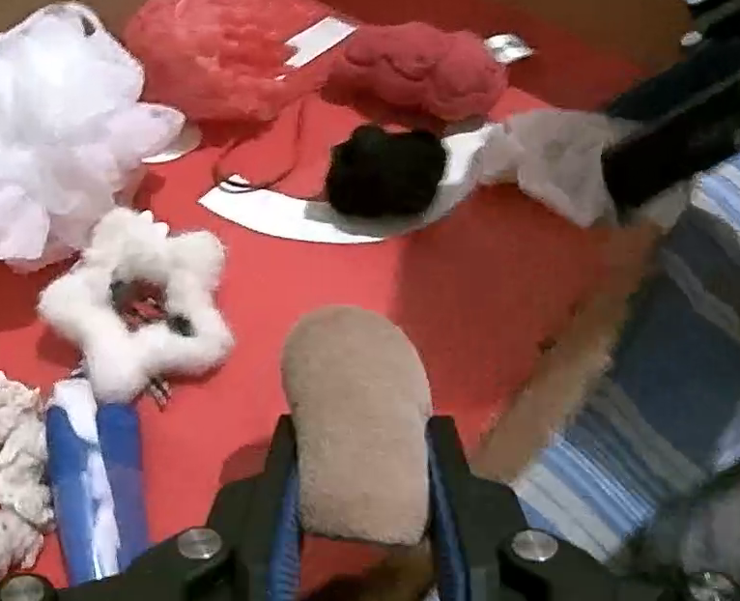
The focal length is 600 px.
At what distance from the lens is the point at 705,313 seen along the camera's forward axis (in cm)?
19.7

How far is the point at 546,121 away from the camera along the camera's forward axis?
6.13 inches

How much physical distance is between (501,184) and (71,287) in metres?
0.159

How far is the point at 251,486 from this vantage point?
96 mm

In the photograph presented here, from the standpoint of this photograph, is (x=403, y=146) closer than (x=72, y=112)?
No

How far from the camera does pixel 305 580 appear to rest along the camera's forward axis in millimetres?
142

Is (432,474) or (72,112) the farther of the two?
(72,112)

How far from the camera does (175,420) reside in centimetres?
16.9

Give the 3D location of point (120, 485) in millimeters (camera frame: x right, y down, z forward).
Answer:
(-67, 50, 144)

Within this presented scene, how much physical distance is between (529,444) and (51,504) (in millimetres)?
131

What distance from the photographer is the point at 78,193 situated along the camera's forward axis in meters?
0.171

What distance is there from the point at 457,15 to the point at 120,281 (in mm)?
203

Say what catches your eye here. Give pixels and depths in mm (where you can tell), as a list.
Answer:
- white star ring [141,296]
- black ball [387,170]: 195 mm
- white pouf [35,136]: 160 mm
- red pouf [218,54]: 208 mm
- dark red plush [421,73]: 226 mm

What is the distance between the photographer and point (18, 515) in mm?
135

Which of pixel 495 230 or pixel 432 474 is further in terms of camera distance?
pixel 495 230

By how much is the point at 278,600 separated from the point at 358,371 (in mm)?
48

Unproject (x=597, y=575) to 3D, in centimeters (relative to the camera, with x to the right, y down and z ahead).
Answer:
(3.1, 3.8, 7.1)

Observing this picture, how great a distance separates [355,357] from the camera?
11.4 cm
